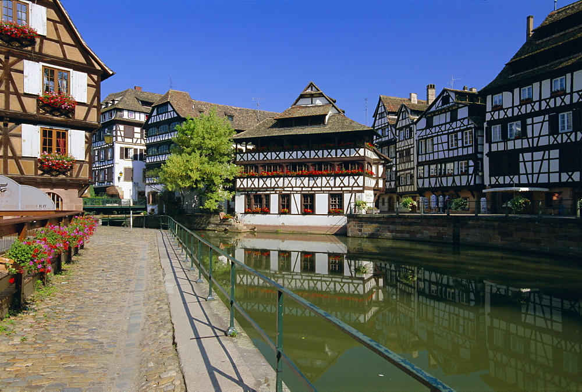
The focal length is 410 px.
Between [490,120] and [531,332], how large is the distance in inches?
1071

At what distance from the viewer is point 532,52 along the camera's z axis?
30.0m

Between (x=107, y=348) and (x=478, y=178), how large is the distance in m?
33.9

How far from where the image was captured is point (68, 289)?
27.4ft

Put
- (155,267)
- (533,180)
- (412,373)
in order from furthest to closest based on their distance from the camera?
(533,180)
(155,267)
(412,373)

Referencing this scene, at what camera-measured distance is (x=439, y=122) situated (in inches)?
1500

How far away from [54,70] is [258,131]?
1951cm

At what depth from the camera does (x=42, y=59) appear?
65.4 ft

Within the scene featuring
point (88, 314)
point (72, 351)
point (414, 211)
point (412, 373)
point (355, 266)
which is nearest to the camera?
point (412, 373)

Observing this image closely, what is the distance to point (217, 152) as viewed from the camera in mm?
36781

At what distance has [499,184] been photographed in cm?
3133

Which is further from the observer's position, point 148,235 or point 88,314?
point 148,235

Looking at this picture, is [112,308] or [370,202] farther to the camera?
[370,202]

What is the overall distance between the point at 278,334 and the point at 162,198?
40.8 metres

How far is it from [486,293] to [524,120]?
22.3 meters

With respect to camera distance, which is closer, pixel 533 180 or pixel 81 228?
pixel 81 228

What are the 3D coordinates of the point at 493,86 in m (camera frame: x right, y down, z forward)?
(15.62, -8.47, 31.62)

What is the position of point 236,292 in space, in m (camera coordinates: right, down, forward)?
(-1.35, 2.36, 10.04)

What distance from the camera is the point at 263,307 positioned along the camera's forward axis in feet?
31.5

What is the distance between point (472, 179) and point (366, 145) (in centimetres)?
928

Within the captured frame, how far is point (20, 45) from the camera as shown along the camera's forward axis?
63.5ft

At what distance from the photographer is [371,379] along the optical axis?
5965 millimetres

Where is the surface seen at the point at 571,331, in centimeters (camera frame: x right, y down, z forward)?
(595, 287, 869)
